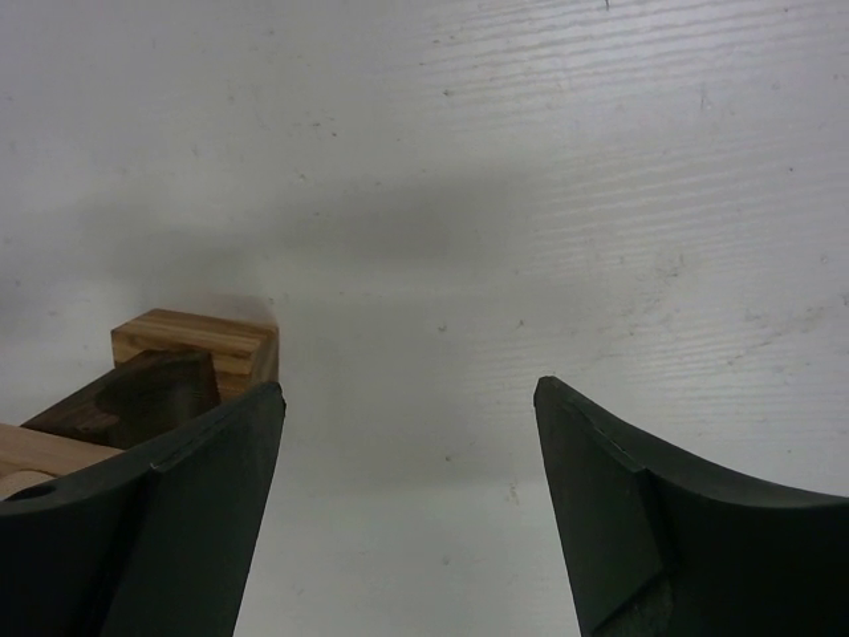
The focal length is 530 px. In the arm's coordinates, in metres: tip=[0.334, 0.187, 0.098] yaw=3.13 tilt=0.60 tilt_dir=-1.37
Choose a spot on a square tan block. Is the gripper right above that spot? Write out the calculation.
Square tan block: at (243, 348)
Going straight down, the gripper lands at: (439, 320)
Offset right in the picture ≈ -0.074 m
Offset up in the picture ≈ -0.006 m
Picture right, in the arm's axes = (cos(yaw), sin(yaw)) = (cos(3.13), sin(3.13)) = (-1.000, 0.012)
Picture up, in the arm's axes = (-sin(yaw), cos(yaw)) = (-0.012, -1.000)
Move = offset right × picture right + offset up × picture up = -0.074 × (-1.000, 0.012) + (-0.006) × (-0.012, -1.000) = (0.074, 0.005) m
New position = tip + move = (0.334, 0.187) + (0.074, 0.005) = (0.408, 0.192) m
Distance to move = √(0.074² + 0.005²) = 0.074 m
Lined up (within 0.02 m)? 0.074 ≥ 0.02, so no
